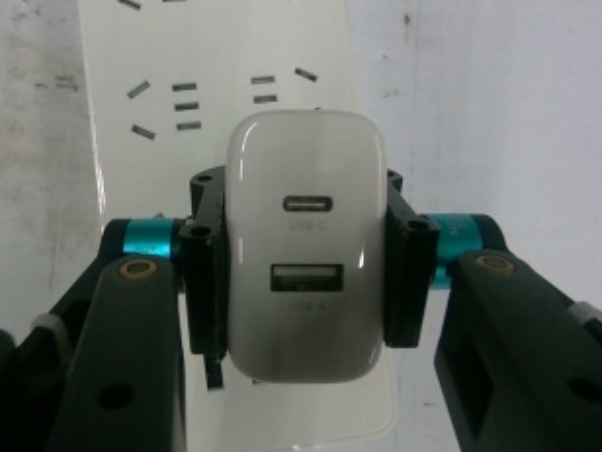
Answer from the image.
**Question:** Check which of the white USB charger at pixel (305, 245) and point (2, 145) is farther from the camera.
**Answer:** I'd go with point (2, 145).

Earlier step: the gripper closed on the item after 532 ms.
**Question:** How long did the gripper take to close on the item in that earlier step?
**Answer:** 532 ms

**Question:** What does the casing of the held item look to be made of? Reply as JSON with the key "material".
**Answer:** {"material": "glossy plastic"}

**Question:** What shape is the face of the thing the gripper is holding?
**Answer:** A rounded rectangle.

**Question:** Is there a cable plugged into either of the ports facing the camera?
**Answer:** No, both are empty.

